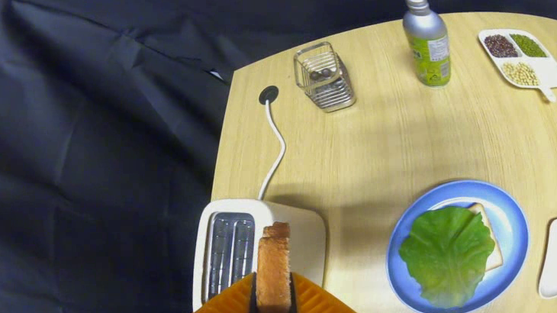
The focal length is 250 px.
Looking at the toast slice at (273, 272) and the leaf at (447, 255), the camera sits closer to the toast slice.
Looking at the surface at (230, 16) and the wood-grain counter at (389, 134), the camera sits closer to the wood-grain counter at (389, 134).
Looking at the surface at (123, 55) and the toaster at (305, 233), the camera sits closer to the toaster at (305, 233).
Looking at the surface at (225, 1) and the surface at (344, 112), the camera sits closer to the surface at (344, 112).
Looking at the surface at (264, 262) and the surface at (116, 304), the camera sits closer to the surface at (264, 262).
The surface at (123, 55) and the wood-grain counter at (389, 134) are 32 inches apart.
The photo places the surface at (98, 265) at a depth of 20 inches.
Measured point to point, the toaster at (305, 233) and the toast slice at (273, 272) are 9 inches apart.
